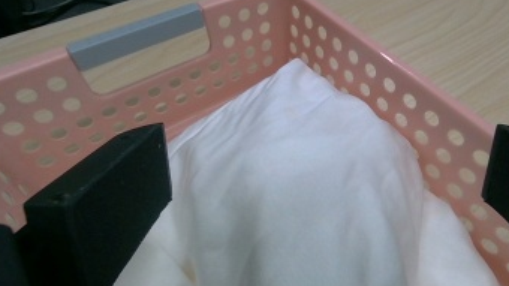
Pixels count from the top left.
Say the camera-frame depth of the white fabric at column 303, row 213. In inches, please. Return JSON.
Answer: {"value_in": 5}
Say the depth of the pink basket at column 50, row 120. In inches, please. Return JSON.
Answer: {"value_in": 7}
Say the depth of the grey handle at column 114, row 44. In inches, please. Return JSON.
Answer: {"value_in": 7}
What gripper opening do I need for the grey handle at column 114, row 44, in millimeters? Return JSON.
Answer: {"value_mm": 16}
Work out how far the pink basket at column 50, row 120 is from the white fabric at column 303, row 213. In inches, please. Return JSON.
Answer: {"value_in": 6}
